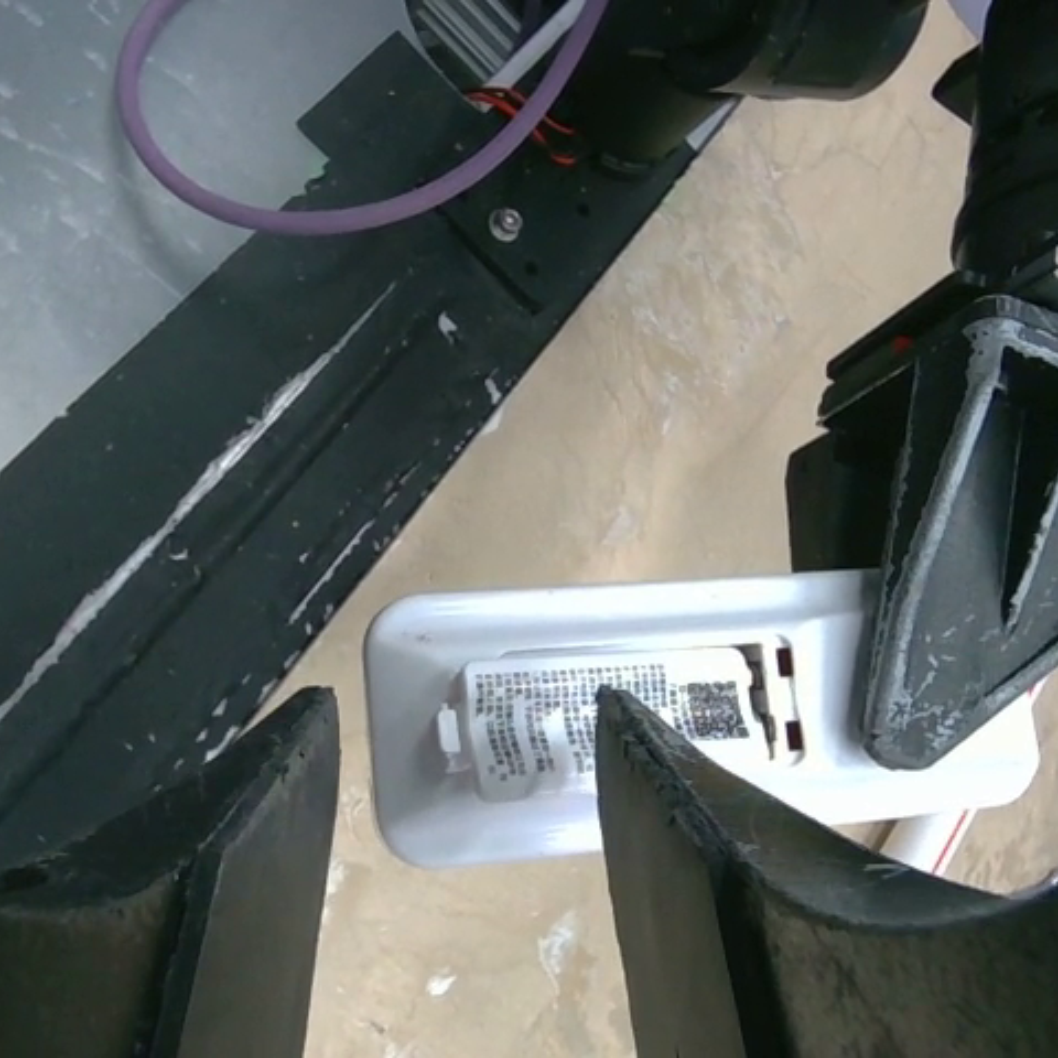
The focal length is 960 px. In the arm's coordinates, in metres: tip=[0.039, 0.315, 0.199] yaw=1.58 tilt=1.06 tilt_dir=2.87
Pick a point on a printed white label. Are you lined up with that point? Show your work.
Printed white label: pixel (565, 724)
Going straight down, the gripper lands at: (401, 712)
Offset right in the picture: about 0.025 m
Offset up in the picture: about -0.002 m
Picture right, in the arm's axes = (cos(yaw), sin(yaw)) = (cos(1.58), sin(1.58)) = (-0.009, 1.000)
Picture up, in the arm's axes = (-sin(yaw), cos(yaw)) = (-1.000, -0.009)
Move = offset right * picture right + offset up * picture up = 0.025 * (-0.009, 1.000) + (-0.002) * (-1.000, -0.009) = (0.002, 0.025) m
Target = tip + move = (0.039, 0.315) + (0.002, 0.025) = (0.041, 0.340) m
Length of the move = sqrt(0.002^2 + 0.025^2) = 0.025 m
Lined up (within 0.02 m)? 0.025 >= 0.02, so no
